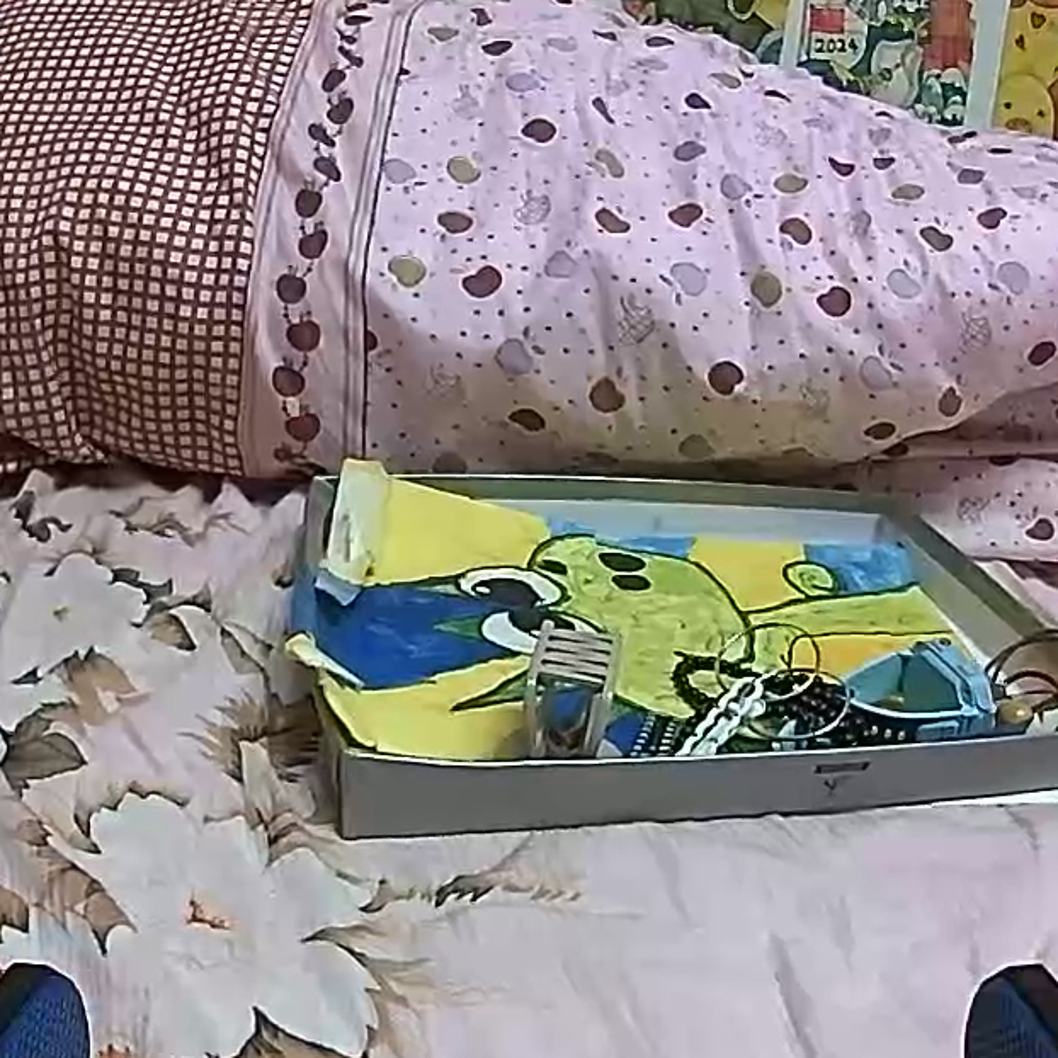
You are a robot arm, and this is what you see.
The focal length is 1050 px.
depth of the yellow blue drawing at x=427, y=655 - 457 millimetres
